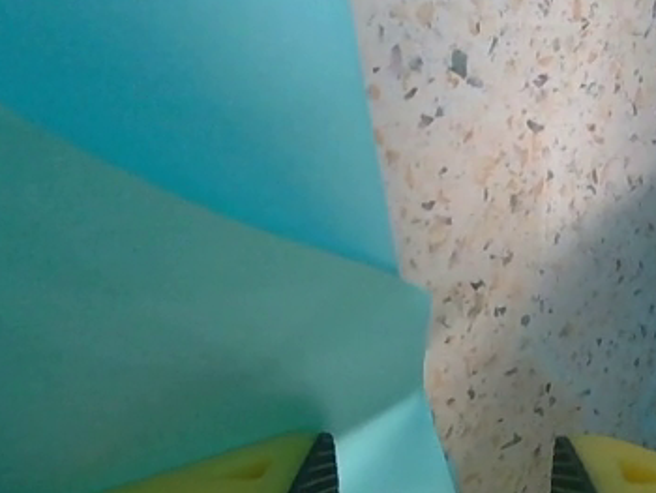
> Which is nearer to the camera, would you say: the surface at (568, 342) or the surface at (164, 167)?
Checking the surface at (568, 342) against the surface at (164, 167), the one with less depth is the surface at (164, 167).
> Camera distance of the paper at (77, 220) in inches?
Along the camera's viewing axis, the paper at (77, 220) is 2.8 inches out.
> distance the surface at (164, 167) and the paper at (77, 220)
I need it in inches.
distance from the surface at (164, 167) to the paper at (77, 220) is roughly 0.4 inches
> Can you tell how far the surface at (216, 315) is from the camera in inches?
The photo places the surface at (216, 315) at a depth of 3.3 inches.
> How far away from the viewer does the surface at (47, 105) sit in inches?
The photo places the surface at (47, 105) at a depth of 2.7 inches.
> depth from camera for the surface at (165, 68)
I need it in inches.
From the look of it, the surface at (165, 68) is 2.9 inches from the camera.
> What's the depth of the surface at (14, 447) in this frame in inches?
From the look of it, the surface at (14, 447) is 2.9 inches from the camera.
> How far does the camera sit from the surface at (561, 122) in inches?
The estimated depth of the surface at (561, 122) from the camera is 4.6 inches.
